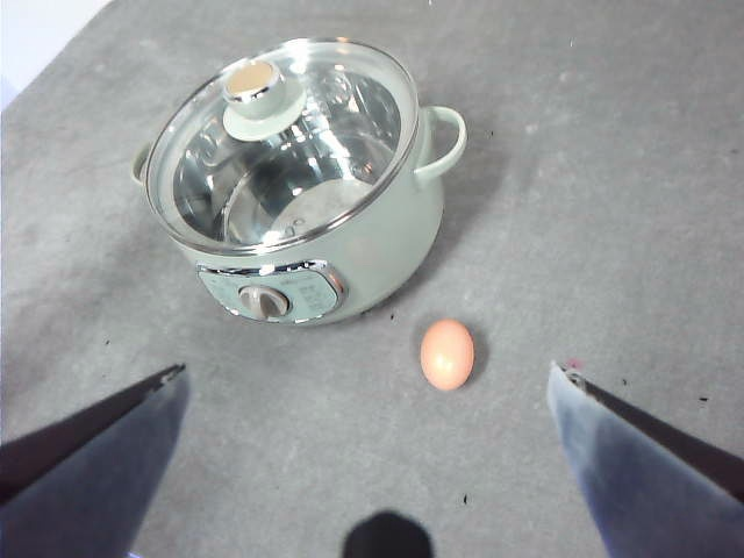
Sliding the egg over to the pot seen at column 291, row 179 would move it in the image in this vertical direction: up.
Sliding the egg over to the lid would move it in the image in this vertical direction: up.
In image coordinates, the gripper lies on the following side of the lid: right.
